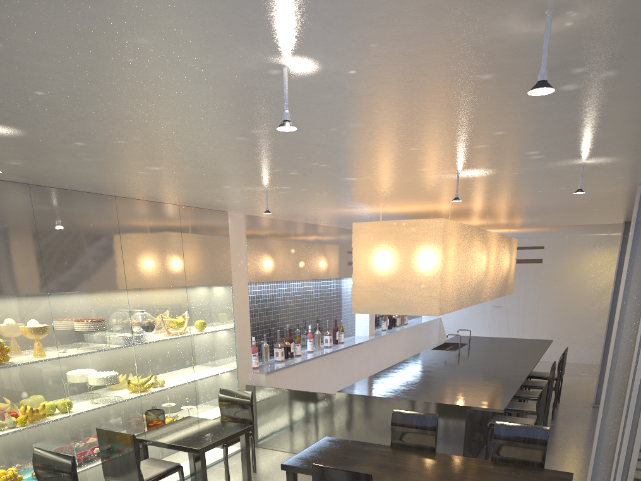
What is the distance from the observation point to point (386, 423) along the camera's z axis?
2416 millimetres

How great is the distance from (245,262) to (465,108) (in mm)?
1962

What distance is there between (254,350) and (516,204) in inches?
59.1

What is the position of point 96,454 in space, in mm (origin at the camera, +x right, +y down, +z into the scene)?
(-878, 780, 1880)

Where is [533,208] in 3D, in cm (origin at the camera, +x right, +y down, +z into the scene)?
(103, -14, 276)

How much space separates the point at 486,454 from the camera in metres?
2.46

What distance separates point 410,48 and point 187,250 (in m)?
1.84

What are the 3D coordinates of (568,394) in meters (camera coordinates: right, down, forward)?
(1.97, 1.14, 3.99)

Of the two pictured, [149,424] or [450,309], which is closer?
[149,424]

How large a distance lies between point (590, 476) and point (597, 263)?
387 centimetres

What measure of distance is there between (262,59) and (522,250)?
5.36 meters

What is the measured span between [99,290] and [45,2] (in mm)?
1533

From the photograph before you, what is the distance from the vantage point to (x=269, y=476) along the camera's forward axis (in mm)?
2314

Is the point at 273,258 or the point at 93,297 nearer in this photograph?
the point at 93,297

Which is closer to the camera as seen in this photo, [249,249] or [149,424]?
[149,424]

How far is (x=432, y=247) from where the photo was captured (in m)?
2.48

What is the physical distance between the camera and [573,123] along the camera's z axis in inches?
46.3

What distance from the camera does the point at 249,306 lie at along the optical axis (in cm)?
289

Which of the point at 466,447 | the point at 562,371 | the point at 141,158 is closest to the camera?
the point at 141,158

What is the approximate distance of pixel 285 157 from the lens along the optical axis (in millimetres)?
1476

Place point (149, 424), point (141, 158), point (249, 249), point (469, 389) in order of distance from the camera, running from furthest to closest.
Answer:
point (249, 249), point (469, 389), point (149, 424), point (141, 158)

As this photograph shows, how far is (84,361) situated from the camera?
1911 millimetres

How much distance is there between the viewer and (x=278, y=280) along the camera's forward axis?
3155mm
